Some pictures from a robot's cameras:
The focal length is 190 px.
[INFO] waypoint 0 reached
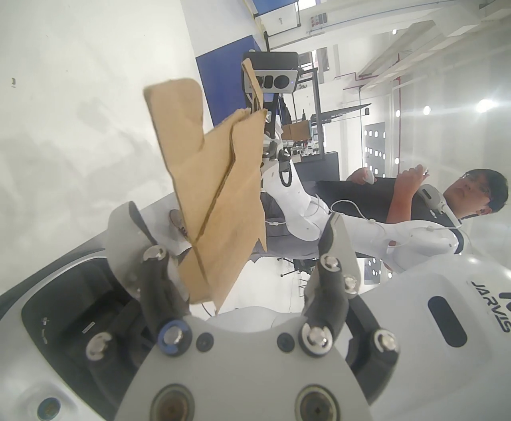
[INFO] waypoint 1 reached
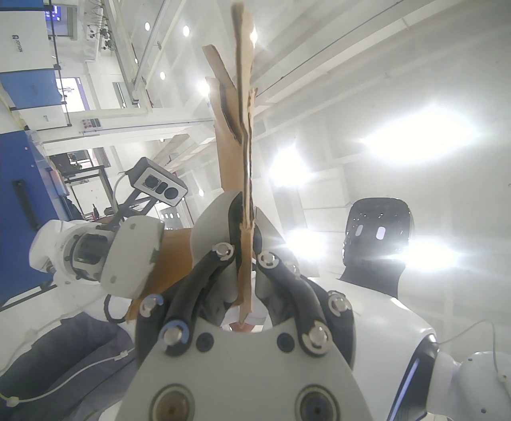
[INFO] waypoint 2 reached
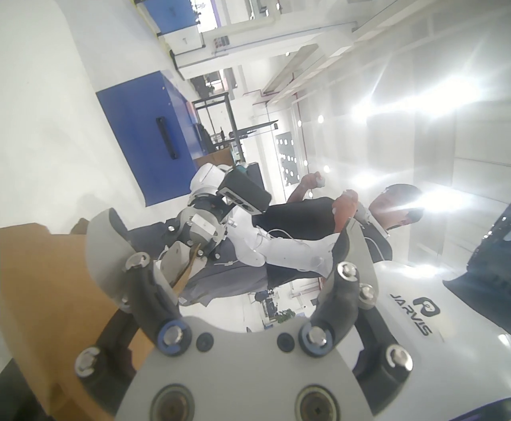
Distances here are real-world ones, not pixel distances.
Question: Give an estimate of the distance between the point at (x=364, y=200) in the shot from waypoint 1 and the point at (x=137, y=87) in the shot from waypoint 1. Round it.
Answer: 25 feet

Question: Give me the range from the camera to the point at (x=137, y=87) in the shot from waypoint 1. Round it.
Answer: 19 feet

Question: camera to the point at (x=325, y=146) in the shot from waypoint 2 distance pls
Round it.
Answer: 23 feet

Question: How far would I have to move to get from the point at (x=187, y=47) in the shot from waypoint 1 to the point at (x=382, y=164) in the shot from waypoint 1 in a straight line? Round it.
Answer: 20 feet

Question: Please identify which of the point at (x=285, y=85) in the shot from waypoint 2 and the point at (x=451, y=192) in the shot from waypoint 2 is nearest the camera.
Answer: The point at (x=451, y=192) in the shot from waypoint 2

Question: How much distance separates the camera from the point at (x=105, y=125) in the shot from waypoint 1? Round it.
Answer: 18 feet

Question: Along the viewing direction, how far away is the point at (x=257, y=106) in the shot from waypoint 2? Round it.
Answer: 24 feet

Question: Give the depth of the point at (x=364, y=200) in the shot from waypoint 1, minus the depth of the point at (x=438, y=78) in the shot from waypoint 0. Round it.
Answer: -14 feet

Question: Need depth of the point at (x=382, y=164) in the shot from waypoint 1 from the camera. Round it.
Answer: 14 feet

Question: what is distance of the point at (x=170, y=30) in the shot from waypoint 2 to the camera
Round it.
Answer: 15 feet

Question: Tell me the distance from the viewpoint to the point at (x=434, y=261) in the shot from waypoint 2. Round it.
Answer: 16 feet

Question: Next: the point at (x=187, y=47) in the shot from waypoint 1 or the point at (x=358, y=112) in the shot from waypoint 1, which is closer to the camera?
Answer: The point at (x=358, y=112) in the shot from waypoint 1

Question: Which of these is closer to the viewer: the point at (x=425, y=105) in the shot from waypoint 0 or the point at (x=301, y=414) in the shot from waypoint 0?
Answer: The point at (x=301, y=414) in the shot from waypoint 0

